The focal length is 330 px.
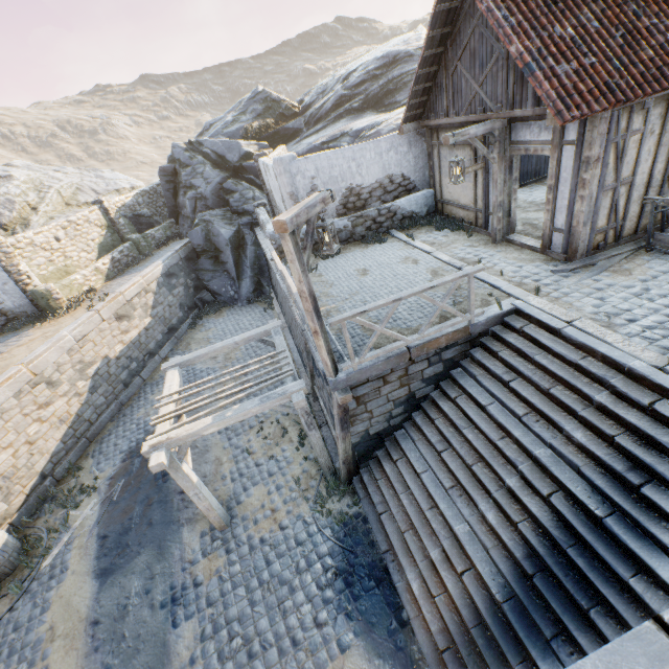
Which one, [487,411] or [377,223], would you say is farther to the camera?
[377,223]

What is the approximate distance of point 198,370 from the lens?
45.3ft

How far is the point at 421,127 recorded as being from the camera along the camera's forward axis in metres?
10.5

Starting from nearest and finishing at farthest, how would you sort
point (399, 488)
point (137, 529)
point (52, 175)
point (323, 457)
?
point (399, 488), point (323, 457), point (137, 529), point (52, 175)

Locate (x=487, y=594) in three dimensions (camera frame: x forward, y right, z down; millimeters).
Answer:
(5023, 2300, 3901)

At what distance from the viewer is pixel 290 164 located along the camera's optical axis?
36.1 ft

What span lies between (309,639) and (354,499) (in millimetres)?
2522

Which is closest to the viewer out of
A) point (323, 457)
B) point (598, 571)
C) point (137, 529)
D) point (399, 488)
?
point (598, 571)

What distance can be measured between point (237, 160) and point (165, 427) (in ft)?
54.9

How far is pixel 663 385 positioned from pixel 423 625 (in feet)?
16.9

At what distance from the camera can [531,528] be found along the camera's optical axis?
4.95 m

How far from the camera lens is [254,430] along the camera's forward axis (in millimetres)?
10266

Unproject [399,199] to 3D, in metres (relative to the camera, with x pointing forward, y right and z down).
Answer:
(11.89, 2.32, -4.81)

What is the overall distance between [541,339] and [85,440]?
546 inches

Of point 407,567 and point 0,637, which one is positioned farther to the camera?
point 0,637

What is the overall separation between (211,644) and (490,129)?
39.2ft

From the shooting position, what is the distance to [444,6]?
24.2ft

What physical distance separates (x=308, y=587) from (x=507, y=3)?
11.7 meters

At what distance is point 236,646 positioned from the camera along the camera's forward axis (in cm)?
600

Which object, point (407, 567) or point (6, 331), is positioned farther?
point (6, 331)

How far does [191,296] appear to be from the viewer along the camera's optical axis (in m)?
18.2

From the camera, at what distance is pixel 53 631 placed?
6.93 meters

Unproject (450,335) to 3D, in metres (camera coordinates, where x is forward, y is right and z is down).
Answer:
(6.55, 2.26, 0.01)
